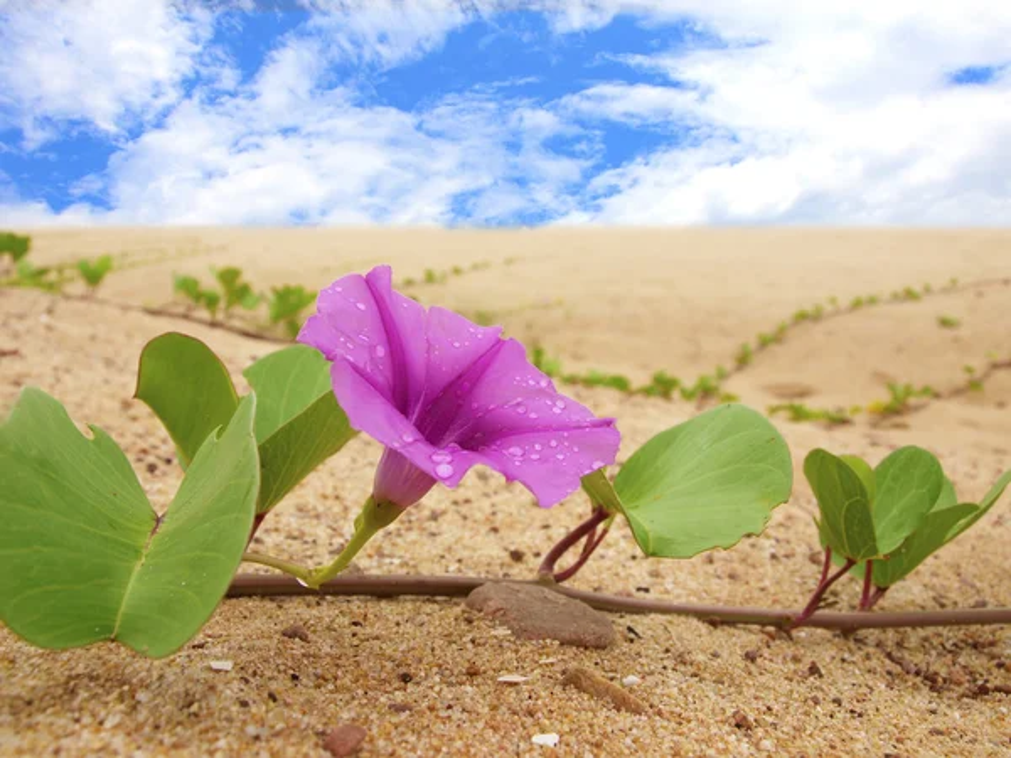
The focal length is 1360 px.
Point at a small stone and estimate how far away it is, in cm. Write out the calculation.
Pixel: (543, 613)
Edge pixels: (470, 593), (614, 635)
Span in the image = √((614 - 470)² + (635 - 593)²) = 150 px
Actual span ≈ 3.1 cm
Depth = focal length · actual span / span in the image = 1360 · 3.1 / 150 = 28.1 cm
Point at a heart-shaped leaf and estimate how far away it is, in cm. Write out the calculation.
Pixel: (278, 406)
Edge pixels: (140, 368), (346, 442)
Span in the image = √((346 - 140)² + (442 - 368)²) = 219 px
Actual span ≈ 4.1 cm
Depth = focal length · actual span / span in the image = 1360 · 4.1 / 219 = 25.5 cm
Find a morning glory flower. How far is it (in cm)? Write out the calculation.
Pixel: (450, 395)
Edge pixels: (312, 317), (588, 472)
Span in the image = √((588 - 312)² + (472 - 317)²) = 317 px
Actual span ≈ 5.4 cm
Depth = focal length · actual span / span in the image = 1360 · 5.4 / 317 = 23.2 cm
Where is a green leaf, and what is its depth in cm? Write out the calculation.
Pixel: (705, 482)
Edge pixels: (629, 523), (784, 442)
Span in the image = √((784 - 629)² + (523 - 442)²) = 175 px
Actual span ≈ 3.5 cm
Depth = focal length · actual span / span in the image = 1360 · 3.5 / 175 = 27.2 cm
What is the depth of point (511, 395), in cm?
24.0
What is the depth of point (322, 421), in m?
0.241
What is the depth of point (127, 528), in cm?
22.7
